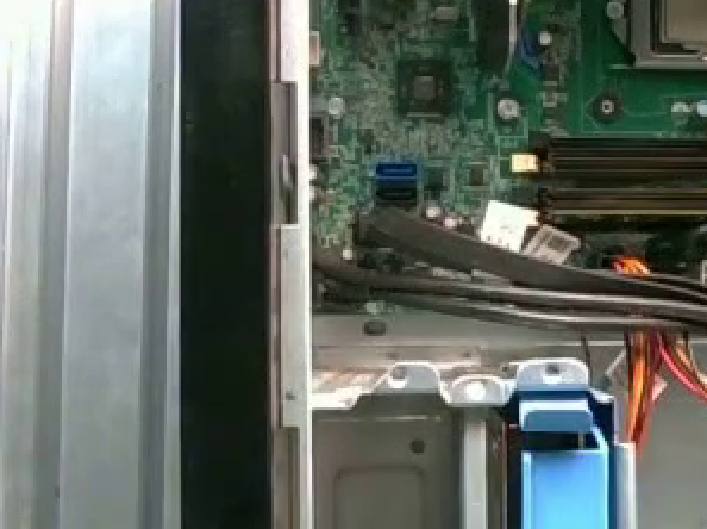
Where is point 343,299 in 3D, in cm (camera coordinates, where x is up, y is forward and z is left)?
(-1.3, 34.8, 0.3)

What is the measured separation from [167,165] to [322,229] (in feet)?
0.235

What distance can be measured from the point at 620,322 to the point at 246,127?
0.140 m

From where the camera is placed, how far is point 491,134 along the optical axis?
1.185 ft

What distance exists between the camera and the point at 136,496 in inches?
15.06

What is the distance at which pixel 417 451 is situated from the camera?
371 millimetres

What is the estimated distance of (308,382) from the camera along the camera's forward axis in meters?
0.213

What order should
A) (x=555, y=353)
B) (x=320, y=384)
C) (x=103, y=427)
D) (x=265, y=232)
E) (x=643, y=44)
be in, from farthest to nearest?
(x=103, y=427) → (x=643, y=44) → (x=555, y=353) → (x=320, y=384) → (x=265, y=232)

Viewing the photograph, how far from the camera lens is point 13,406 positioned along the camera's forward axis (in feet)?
1.272

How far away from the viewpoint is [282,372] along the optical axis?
211 mm

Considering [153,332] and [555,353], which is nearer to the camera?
[555,353]

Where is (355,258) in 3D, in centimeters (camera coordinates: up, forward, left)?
(0.2, 33.9, -0.2)

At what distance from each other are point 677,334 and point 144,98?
0.750 feet

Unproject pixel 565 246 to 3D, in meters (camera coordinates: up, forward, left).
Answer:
(0.006, 0.299, -0.068)

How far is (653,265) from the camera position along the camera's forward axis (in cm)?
33.4

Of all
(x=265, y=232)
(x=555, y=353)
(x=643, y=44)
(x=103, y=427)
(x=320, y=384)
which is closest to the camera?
(x=265, y=232)

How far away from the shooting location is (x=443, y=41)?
36.4 cm

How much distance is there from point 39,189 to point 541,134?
0.649ft

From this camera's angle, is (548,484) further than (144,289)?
No

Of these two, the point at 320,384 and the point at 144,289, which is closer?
the point at 320,384

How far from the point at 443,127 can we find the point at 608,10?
0.079 metres

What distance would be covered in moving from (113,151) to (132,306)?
6.2cm

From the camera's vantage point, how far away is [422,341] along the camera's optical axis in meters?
0.353
